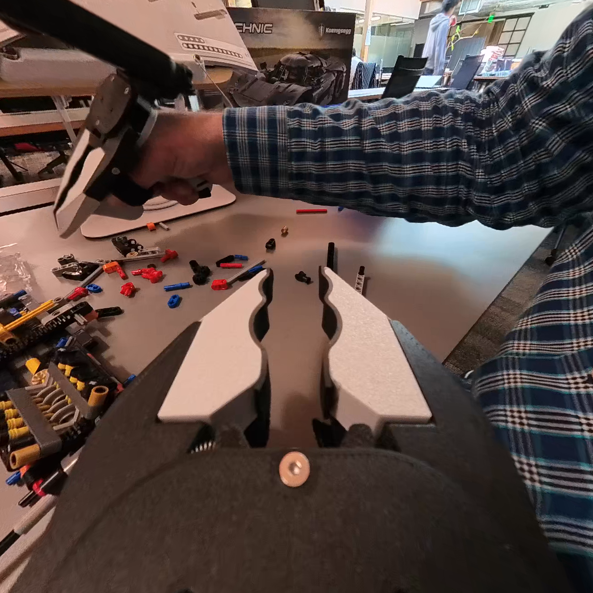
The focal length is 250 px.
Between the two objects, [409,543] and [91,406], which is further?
[91,406]

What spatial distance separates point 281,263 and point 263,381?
22.3 centimetres

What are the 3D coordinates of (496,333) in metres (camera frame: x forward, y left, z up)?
(1.194, -0.960, -0.179)

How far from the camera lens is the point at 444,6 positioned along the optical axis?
325.4 cm

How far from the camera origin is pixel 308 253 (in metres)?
0.30

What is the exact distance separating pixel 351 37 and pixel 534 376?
2.672 ft

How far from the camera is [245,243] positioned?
321mm

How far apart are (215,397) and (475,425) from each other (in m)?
0.07

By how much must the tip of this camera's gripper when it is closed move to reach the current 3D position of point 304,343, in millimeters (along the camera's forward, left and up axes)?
(49, -6, -53)

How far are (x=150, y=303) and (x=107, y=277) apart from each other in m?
0.08

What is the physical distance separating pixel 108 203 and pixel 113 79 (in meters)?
0.10

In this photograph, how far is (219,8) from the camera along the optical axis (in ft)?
1.28

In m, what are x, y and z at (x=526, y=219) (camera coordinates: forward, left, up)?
(0.252, -0.233, 0.078)

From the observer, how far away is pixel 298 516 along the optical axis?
1.69 inches

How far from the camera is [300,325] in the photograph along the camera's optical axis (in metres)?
0.21

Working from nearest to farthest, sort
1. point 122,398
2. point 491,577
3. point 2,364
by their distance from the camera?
1. point 491,577
2. point 122,398
3. point 2,364

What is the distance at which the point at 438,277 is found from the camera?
0.26 m

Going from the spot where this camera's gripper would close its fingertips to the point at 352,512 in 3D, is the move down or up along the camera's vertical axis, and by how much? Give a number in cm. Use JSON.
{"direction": "down", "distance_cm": 5.3}

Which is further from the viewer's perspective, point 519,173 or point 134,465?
point 519,173

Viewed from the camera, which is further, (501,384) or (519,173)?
(519,173)

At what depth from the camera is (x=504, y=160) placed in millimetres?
228

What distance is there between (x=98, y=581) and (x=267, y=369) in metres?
0.05

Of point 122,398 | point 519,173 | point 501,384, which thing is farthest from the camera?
point 519,173

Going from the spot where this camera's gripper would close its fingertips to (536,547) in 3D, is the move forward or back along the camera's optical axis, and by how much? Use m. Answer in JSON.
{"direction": "back", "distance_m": 0.109}

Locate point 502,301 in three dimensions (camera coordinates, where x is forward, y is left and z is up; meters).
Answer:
(1.349, -1.118, -0.029)

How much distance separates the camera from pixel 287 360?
7.45 inches

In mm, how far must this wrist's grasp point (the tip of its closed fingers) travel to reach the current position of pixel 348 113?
189
